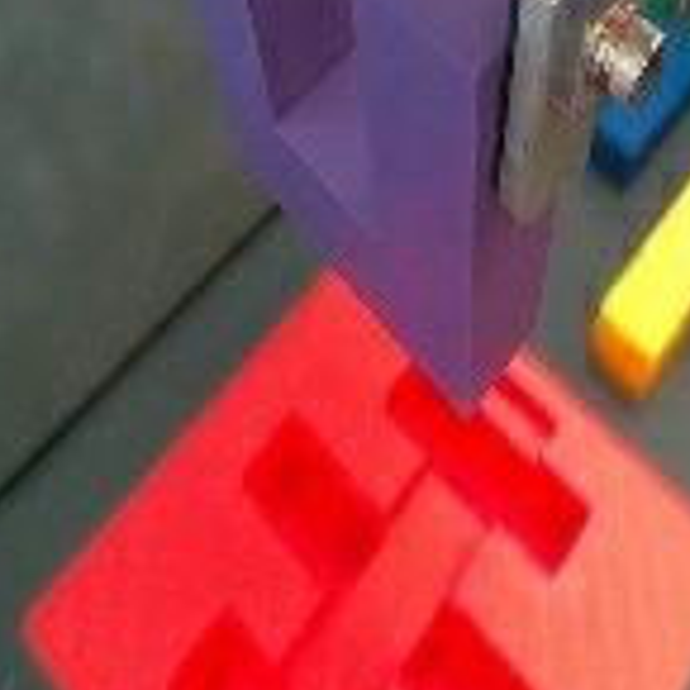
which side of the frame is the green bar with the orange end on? Right side, but it's yellow, not green.
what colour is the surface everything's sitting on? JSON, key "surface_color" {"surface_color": "dark grey"}
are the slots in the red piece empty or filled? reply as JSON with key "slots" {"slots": "empty"}
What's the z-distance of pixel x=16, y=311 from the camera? 42.9 cm.
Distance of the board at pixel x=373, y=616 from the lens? 34.5 cm.
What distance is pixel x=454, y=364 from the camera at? 18.8 cm.
